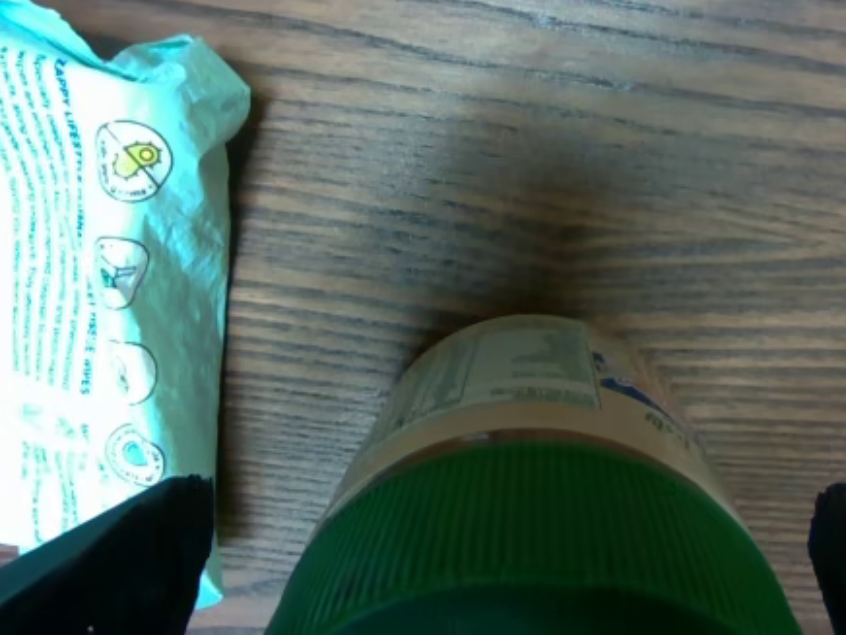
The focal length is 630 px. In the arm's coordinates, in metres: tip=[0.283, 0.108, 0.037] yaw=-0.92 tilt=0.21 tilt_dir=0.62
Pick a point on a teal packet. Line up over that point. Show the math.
Teal packet: at (65, 220)
Where the gripper would land: (514, 397)
Error right in the picture ≈ -0.076 m
Error up in the picture ≈ 0.042 m
Picture right, in the arm's axes = (cos(yaw), sin(yaw)) = (cos(-0.92), sin(-0.92)) = (0.606, -0.796)
Picture up, in the arm's axes = (-sin(yaw), cos(yaw)) = (0.796, 0.606)
Move = error right × picture right + error up × picture up = -0.076 × (0.606, -0.796) + 0.042 × (0.796, 0.606) = (-0.013, 0.086) m
Target = tip + move = (0.283, 0.108) + (-0.013, 0.086) = (0.270, 0.194) m
Distance to move = √((-0.013)² + 0.086²) = 0.087 m
Lined up already (within 0.02 m)? 0.087 ≥ 0.02, so no
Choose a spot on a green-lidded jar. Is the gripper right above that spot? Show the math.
Green-lidded jar: at (530, 517)
Where the gripper would land: (514, 397)
Error right in the picture ≈ 0.002 m
Error up in the picture ≈ 0.020 m (as if seen from straight overhead; perspective puts the point's pixel below the landing spot)
Picture right, in the arm's axes = (cos(yaw), sin(yaw)) = (cos(-0.92), sin(-0.92)) = (0.606, -0.796)
Picture up, in the arm's axes = (-sin(yaw), cos(yaw)) = (0.796, 0.606)
Move = error right × picture right + error up × picture up = 0.002 × (0.606, -0.796) + 0.020 × (0.796, 0.606) = (0.017, 0.011) m
Target = tip + move = (0.283, 0.108) + (0.017, 0.011) = (0.300, 0.119) m
Distance to move = √(0.017² + 0.011²) = 0.02025 m
Lined up (within 0.02 m)? 0.02025 ≥ 0.02, so no
